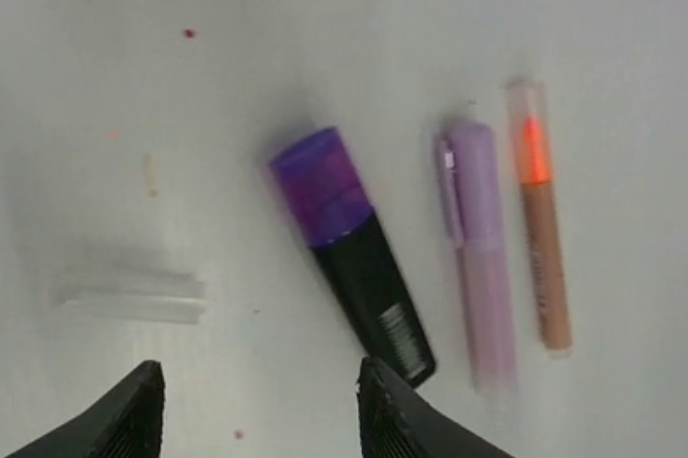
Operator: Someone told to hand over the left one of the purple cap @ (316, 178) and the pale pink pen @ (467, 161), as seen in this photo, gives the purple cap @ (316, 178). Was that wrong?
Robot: no
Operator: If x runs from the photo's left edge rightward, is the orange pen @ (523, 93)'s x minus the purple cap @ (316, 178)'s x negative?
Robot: no
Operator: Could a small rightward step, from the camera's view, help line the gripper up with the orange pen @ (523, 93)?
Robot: yes
